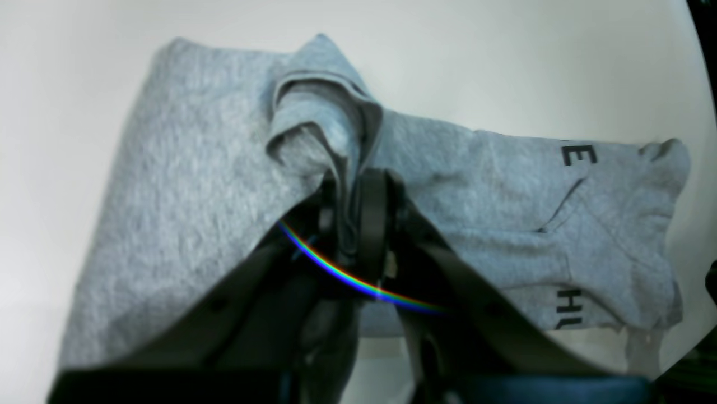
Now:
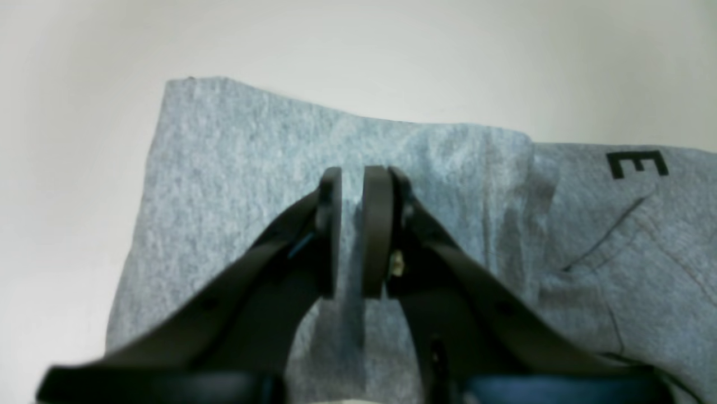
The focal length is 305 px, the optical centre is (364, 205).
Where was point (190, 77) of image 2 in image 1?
[269, 54]
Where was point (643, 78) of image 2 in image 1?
[592, 75]
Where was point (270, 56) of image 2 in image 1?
[334, 35]
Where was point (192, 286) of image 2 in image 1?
hidden
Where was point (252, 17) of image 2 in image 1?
out of view
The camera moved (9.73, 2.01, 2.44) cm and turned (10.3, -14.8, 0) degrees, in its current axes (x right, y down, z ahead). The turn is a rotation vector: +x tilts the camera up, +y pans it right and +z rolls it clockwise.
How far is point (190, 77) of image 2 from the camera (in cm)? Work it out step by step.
In image 1: (269, 54)
Lens distortion: small
Corrected for the turn = (269, 54) rotated by (-10.3, 14.8, 0) degrees = (354, 122)
Parallax in x = 354 - 190 = 164 px
Pixels from centre = 354 - 364 = -10 px
Depth = (focal length * move right - pixels from centre * move ahead) / parallax = (305 * 9.73 - (-10) * 2.44) / 164 = (2967.65 - (-24.4)) / 164 = 2992.05 / 164 = 18.2 cm
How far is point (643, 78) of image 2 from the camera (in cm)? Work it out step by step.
In image 1: (592, 75)
Lens distortion: small
Corrected for the turn = (592, 75) rotated by (-10.3, 14.8, 0) degrees = (724, 110)
Parallax in x = 724 - 643 = 81 px
Pixels from centre = 724 - 364 = 360 px
Depth = (focal length * move right - pixels from centre * move ahead) / parallax = (305 * 9.73 - 360 * 2.44) / 81 = (2967.65 - 878.4) / 81 = 2089.25 / 81 = 25.8 cm
